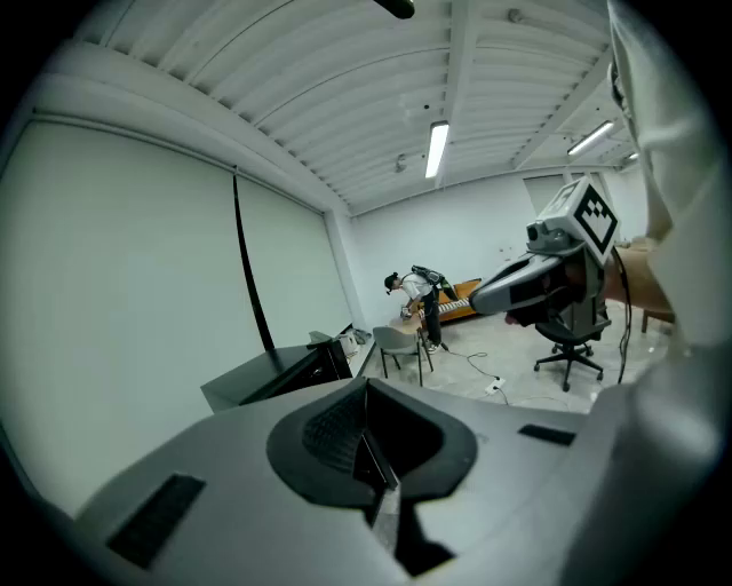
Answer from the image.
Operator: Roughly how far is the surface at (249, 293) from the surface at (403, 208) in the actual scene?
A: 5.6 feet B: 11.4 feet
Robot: B
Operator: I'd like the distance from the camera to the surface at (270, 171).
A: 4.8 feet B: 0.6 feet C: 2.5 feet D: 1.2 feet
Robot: A
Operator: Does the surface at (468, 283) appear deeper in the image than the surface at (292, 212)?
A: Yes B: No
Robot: A
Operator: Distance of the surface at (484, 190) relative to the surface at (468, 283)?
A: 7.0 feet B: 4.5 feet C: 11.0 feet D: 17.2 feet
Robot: A
